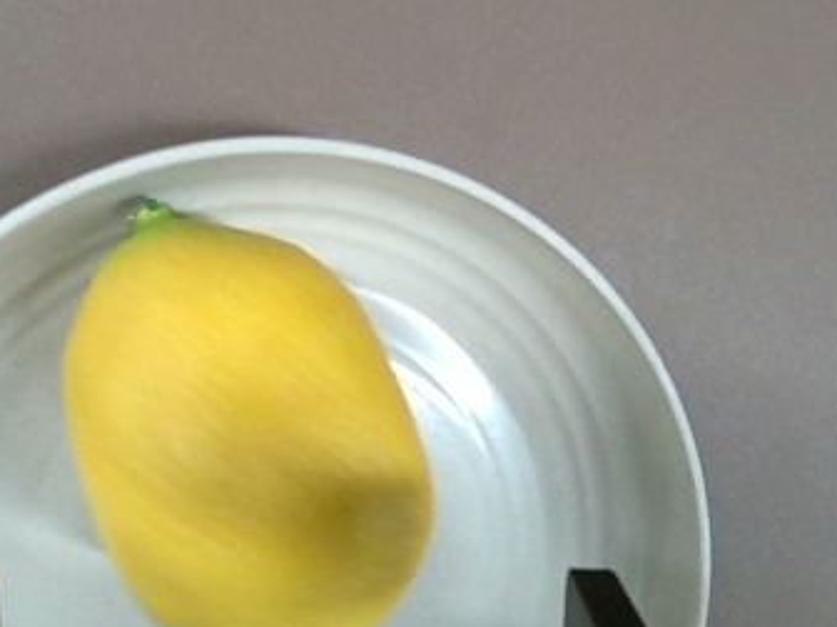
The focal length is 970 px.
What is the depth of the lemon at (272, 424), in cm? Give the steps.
True span ≈ 5.4 cm
Edges: (88, 498), (393, 376)
Span in pixels = √((393 - 88)² + (498 - 376)²) = 328 px
Distance = focal length × true span / span in pixels = 970 × 5.4 / 328 = 16.0 cm
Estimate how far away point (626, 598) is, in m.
0.136
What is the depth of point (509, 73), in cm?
22.9
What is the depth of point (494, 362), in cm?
21.8
